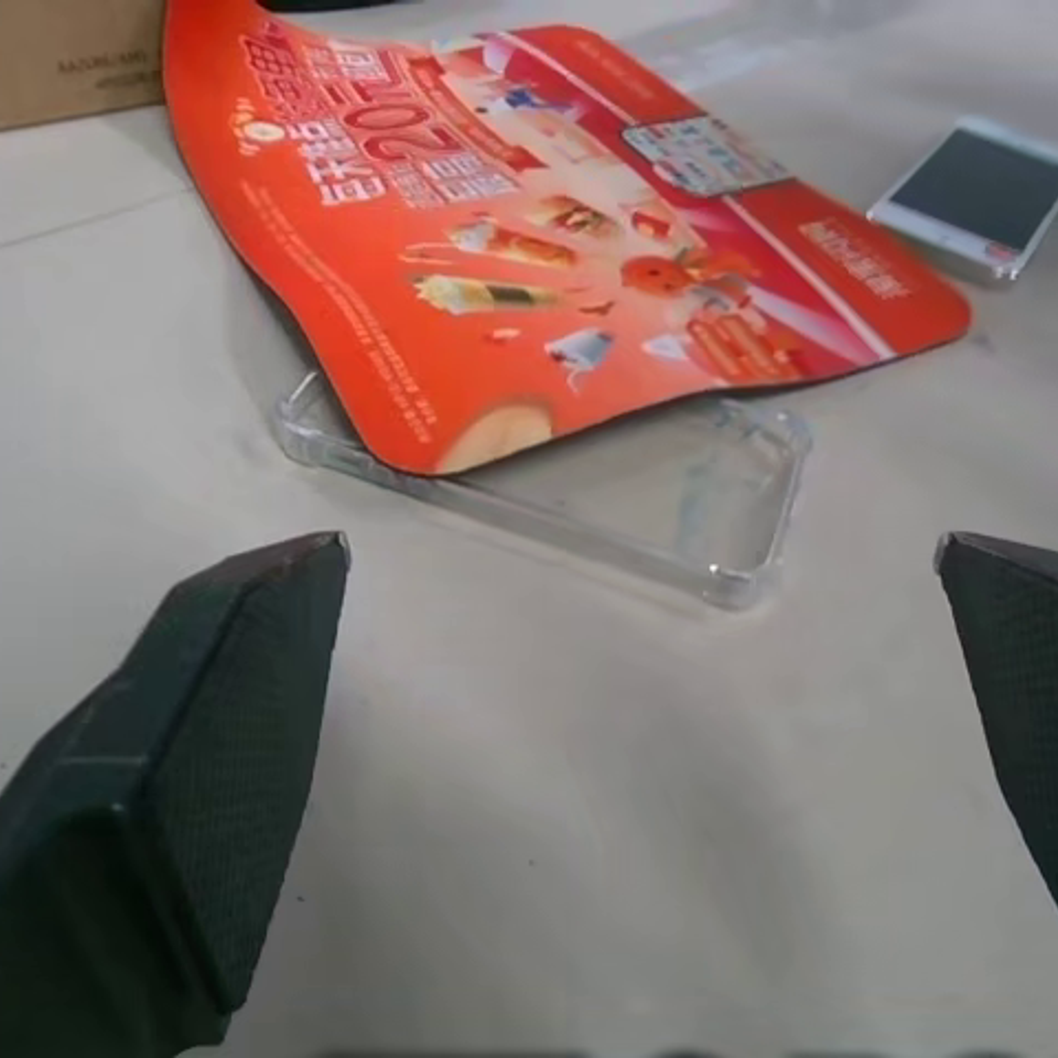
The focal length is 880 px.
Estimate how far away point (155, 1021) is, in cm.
6.2
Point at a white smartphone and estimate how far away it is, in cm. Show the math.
Location: (979, 199)
Opposite edges: (924, 159), (1046, 230)
Apparent size = √((1046 - 924)² + (230 - 159)²) = 141 px
Real size ≈ 5.5 cm
Depth = focal length × real size / apparent size = 880 × 5.5 / 141 = 34.3 cm
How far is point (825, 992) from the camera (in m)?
0.132
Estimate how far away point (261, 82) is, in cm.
30.1
